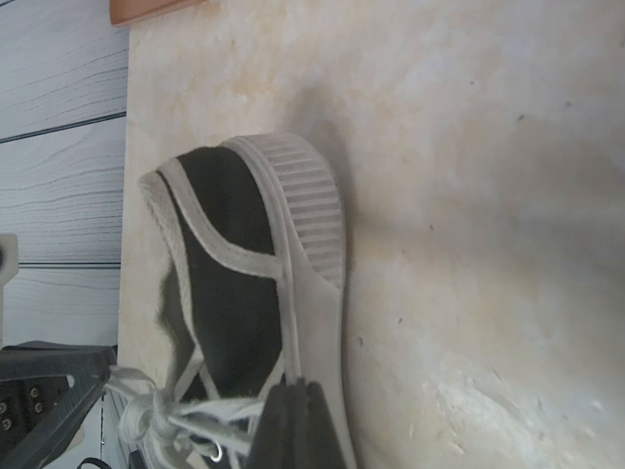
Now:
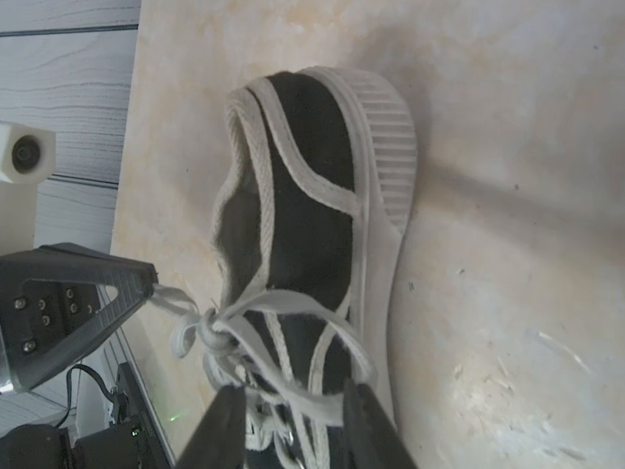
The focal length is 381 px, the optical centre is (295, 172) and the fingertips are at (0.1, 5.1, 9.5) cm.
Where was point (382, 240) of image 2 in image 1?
[315, 298]
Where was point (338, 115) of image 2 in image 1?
[250, 181]
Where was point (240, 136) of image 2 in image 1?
[155, 217]
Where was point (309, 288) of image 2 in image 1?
[245, 355]
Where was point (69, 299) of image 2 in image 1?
[34, 398]
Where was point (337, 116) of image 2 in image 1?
[250, 183]
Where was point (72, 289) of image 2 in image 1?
[36, 387]
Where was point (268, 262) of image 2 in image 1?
[195, 336]
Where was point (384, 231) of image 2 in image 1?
[315, 288]
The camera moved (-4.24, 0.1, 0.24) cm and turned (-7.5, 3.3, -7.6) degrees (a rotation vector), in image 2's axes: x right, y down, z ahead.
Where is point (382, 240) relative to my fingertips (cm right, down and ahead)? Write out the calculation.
In image 1: (315, 298)
Lens distortion: small
Without the rotation = (315, 298) rotated by (7.5, -3.3, 7.6) degrees = (280, 245)
Parallax in x = 280 - 382 = -102 px
Pixels from centre = 280 - 295 = -15 px
Depth = (focal length * move right - pixels from centre * move ahead) / parallax = (381 * (-4.24) - (-15) * 0.24) / (-102) = (-1615.44 - (-3.6)) / (-102) = -1611.84 / (-102) = 15.8 cm
Right of the camera ≈ 3.6 cm
Down from the camera ≈ 2.6 cm
From the fingertips = (right, down, depth) - fingertips = (3.6, 2.6, 15.8) - (0.1, 5.1, 9.5) = (3.5, -2.5, 6.3) cm
Between the fingers? no
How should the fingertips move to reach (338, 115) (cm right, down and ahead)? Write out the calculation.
In image 1: (250, 181)
Lens distortion: small
Without the rotation = (250, 181) rotated by (7.5, -3.3, 7.6) degrees = (230, 123)
Parallax in x = 230 - 338 = -108 px
Pixels from centre = 230 - 295 = -65 px
Depth = (focal length * move right - pixels from centre * move ahead) / parallax = (381 * (-4.24) - (-65) * 0.24) / (-108) = (-1615.44 - (-15.6)) / (-108) = -1599.84 / (-108) = 14.8 cm
Right of the camera = (x - centre x) * depth / focal length = (338 - 295) * 14.8 / 381 = 1.7 cm
Down from the camera = (y - centre y) * depth / focal length = (115 - 172) * 14.8 / 381 = -2.2 cm
From the fingertips = (right, down, depth) - fingertips = (1.7, -2.2, 14.8) - (0.1, 5.1, 9.5) = (1.6, -7.3, 5.3) cm
Between the fingers? no
